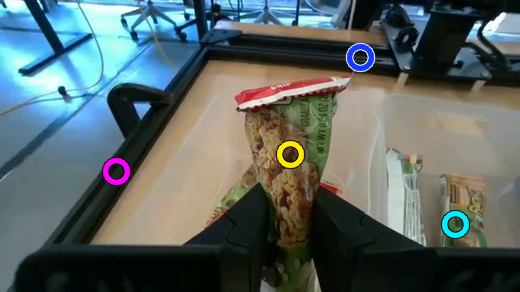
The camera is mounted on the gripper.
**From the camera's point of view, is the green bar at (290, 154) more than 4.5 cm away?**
yep

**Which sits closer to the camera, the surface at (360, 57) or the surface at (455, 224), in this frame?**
The surface at (455, 224), I think.

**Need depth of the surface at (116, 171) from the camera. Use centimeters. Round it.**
The camera is 25 cm from the surface at (116, 171).

